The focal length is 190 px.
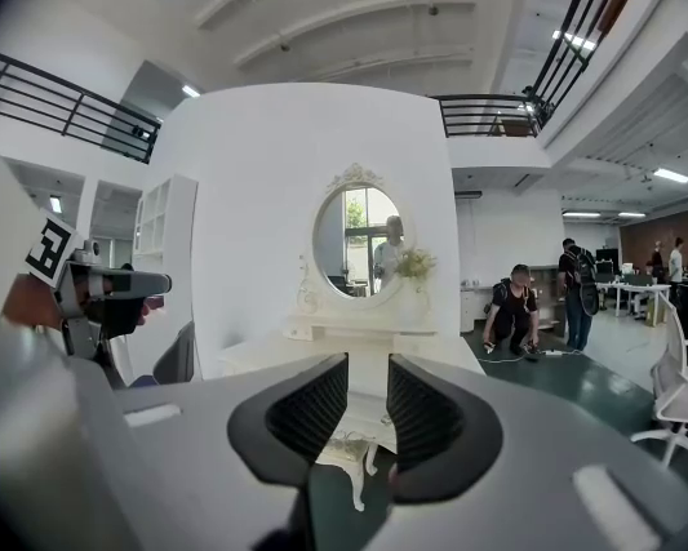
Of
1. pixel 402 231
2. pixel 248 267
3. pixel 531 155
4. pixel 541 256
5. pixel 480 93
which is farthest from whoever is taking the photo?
pixel 541 256

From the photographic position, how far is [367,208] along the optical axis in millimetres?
1055

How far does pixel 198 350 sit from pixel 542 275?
585.0 cm

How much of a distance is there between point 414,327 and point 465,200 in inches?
149.68

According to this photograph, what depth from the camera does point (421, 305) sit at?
94.7 cm

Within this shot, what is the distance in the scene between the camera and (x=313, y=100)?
44.07 inches

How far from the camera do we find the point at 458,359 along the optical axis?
0.684 m

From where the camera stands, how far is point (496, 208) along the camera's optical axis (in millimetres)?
3178

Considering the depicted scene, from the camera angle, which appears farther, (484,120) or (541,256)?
(541,256)

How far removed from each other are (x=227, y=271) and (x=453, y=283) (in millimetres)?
1562

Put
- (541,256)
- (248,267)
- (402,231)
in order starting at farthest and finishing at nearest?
(541,256)
(248,267)
(402,231)

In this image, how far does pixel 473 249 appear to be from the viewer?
3435 mm

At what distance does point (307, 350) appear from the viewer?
89.8cm

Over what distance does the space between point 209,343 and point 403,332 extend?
170.1 cm

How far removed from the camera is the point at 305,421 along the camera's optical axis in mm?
78

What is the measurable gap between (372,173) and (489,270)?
3689mm

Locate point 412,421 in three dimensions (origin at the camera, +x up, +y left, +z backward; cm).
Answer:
(-7.1, -3.1, -7.9)

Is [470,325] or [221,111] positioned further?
[470,325]

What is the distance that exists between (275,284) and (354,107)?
1.273 meters

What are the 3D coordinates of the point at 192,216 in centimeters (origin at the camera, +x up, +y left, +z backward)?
(55.2, 150.0, -165.1)

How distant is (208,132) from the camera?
155.0 cm

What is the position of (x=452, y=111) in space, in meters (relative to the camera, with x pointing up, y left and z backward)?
(2.750, -1.752, -2.319)

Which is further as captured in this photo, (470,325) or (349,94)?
(470,325)
